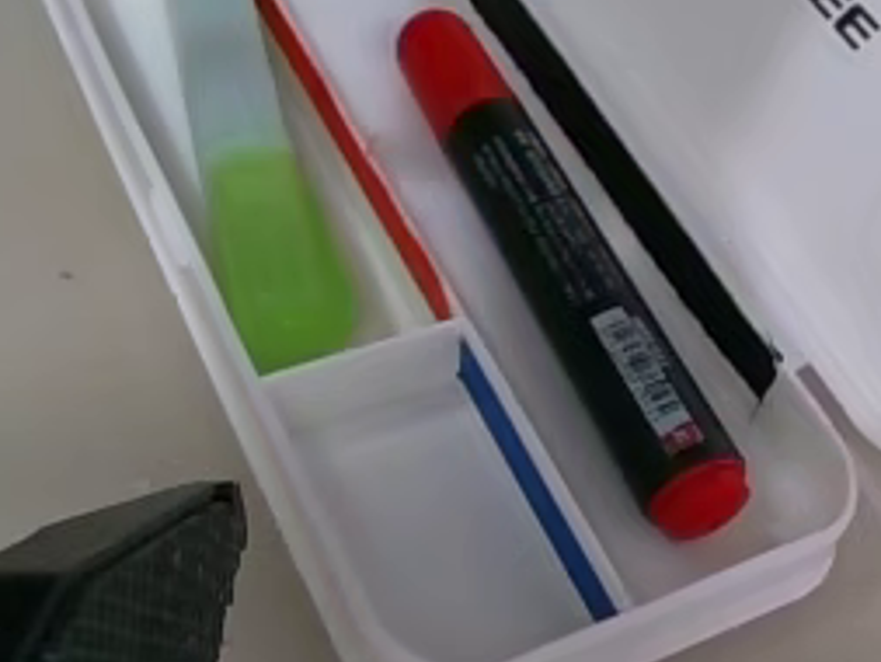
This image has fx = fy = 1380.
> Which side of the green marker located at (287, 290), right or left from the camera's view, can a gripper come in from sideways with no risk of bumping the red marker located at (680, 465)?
left
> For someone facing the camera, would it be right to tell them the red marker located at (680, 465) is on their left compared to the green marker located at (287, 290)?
yes
